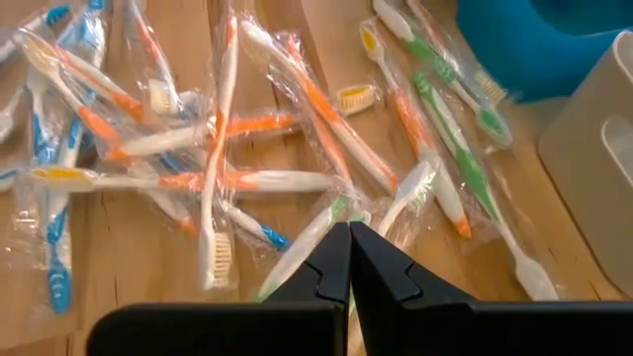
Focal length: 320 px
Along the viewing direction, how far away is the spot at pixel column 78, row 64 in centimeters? 22.7 centimeters.
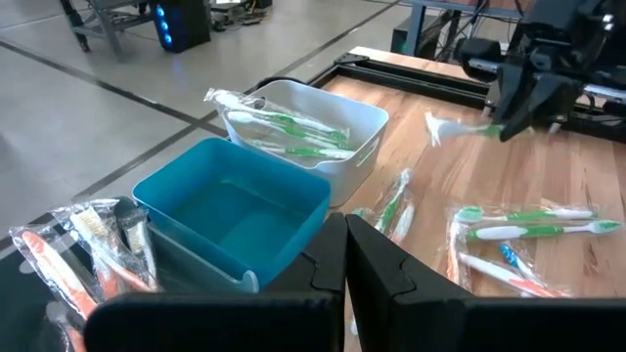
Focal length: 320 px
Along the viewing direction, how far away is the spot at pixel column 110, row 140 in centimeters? 202.9 centimeters.
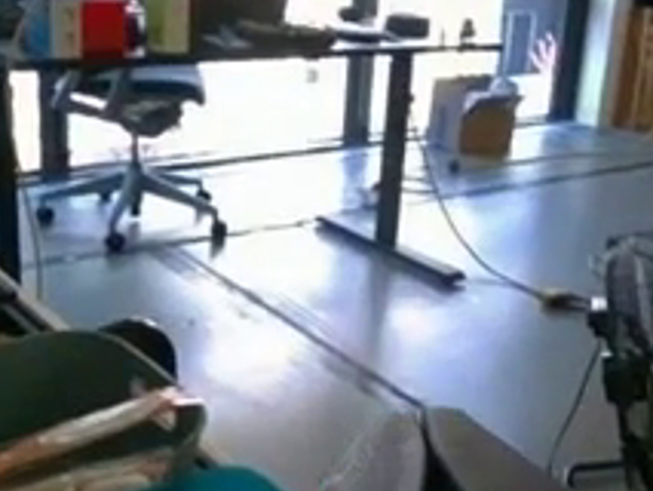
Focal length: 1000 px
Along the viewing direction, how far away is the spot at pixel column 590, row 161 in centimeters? 493.4 centimeters.
